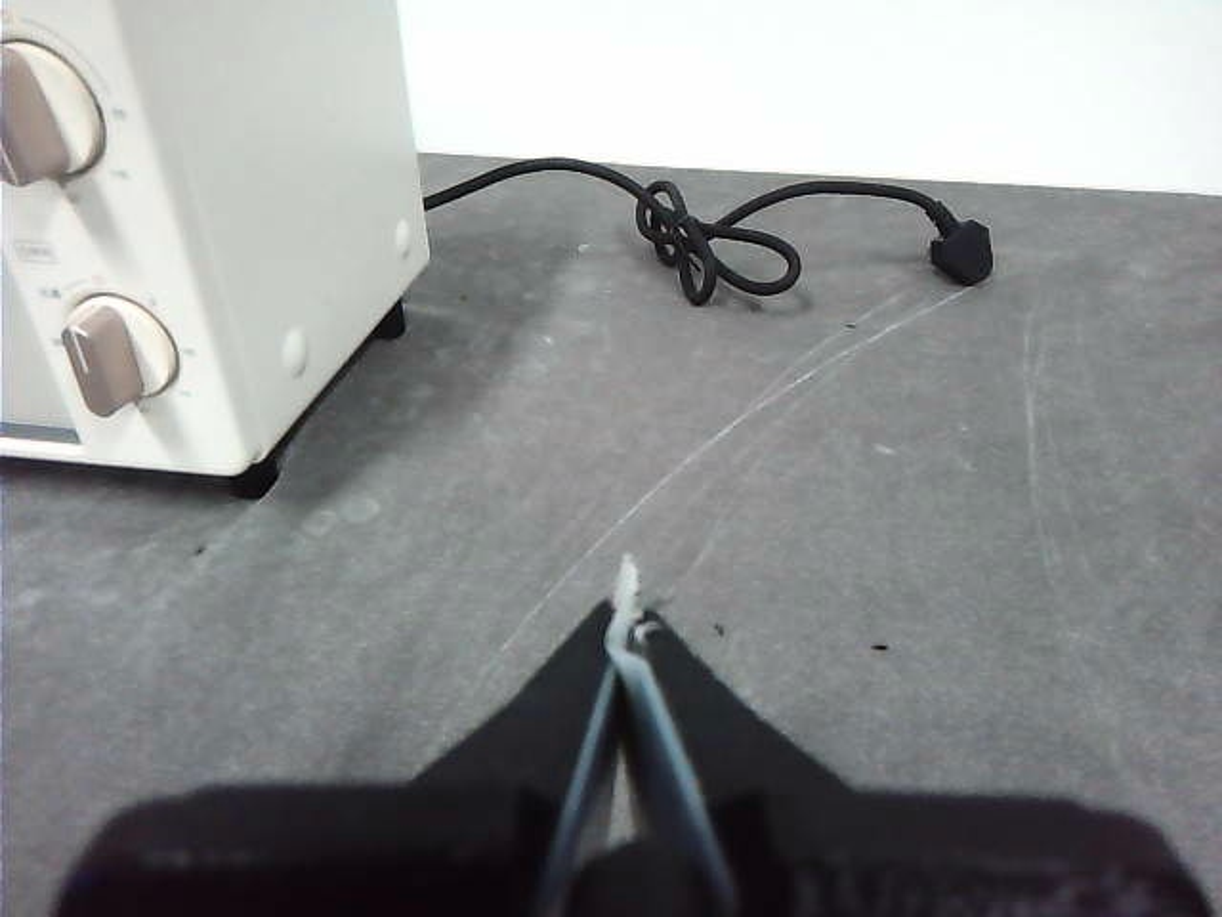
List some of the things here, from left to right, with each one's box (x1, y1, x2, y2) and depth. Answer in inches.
- white toaster oven: [0, 0, 428, 478]; 10.7 in
- black power cord: [424, 159, 993, 306]; 20.2 in

